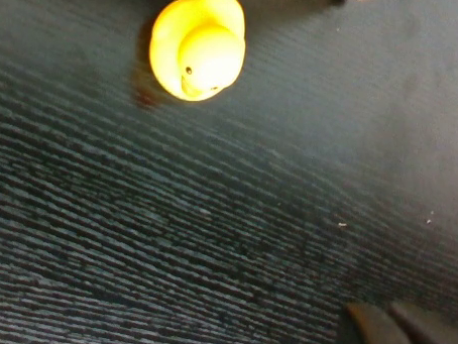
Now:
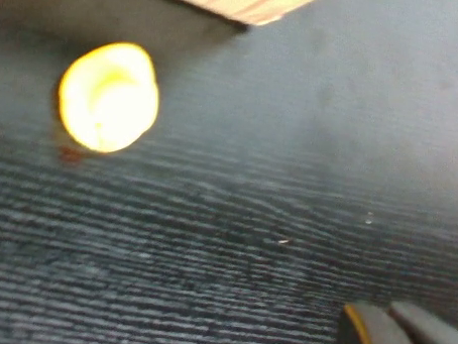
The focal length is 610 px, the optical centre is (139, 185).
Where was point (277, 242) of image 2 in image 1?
[336, 224]
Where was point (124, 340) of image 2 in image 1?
[171, 290]
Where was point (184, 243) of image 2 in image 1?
[244, 207]
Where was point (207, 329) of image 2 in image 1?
[252, 296]
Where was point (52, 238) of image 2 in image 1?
[119, 177]
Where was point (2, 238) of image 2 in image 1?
[72, 167]
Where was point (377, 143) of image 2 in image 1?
[452, 143]
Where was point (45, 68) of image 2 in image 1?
[140, 4]
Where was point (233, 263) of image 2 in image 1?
[289, 237]
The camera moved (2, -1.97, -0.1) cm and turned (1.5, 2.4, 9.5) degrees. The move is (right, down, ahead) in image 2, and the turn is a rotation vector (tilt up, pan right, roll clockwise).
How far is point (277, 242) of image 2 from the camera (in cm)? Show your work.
Same point in image 1: (336, 224)
Lens distortion: small
With the camera's turn undone = (336, 224) rotated by (-1.5, -2.4, -9.5) degrees = (313, 209)
Shift in x = 313 - 277 = 36 px
Pixels from centre = 313 - 139 = 174 px
Depth = (focal length * move right - pixels from centre * move ahead) / shift = (610 * 2 - 174 * (-0.1)) / 36 = (1220 - (-17.4)) / 36 = 1237.4 / 36 = 34.4 cm
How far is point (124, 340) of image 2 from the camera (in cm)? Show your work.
Same point in image 1: (171, 290)
Lens distortion: small
With the camera's turn undone = (171, 290) rotated by (-1.5, -2.4, -9.5) degrees = (164, 302)
Shift in x = 164 - 124 = 40 px
Pixels from centre = 164 - 139 = 25 px
Depth = (focal length * move right - pixels from centre * move ahead) / shift = (610 * 2 - 25 * (-0.1)) / 40 = (1220 - (-2.5)) / 40 = 1222.5 / 40 = 30.6 cm
